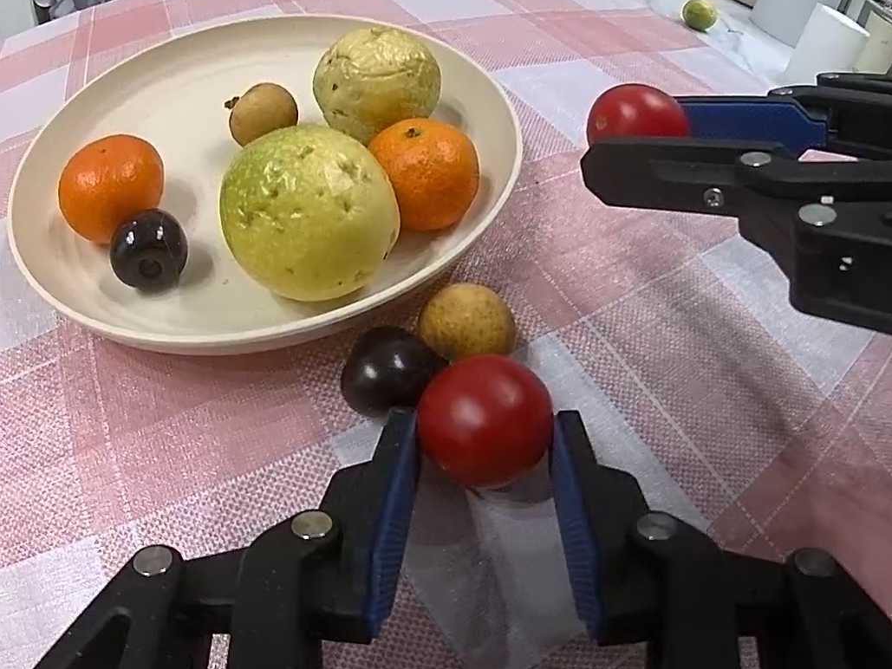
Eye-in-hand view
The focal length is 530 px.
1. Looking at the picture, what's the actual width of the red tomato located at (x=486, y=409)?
about 3.0 cm
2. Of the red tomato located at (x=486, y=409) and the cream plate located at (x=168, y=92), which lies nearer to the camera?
the red tomato
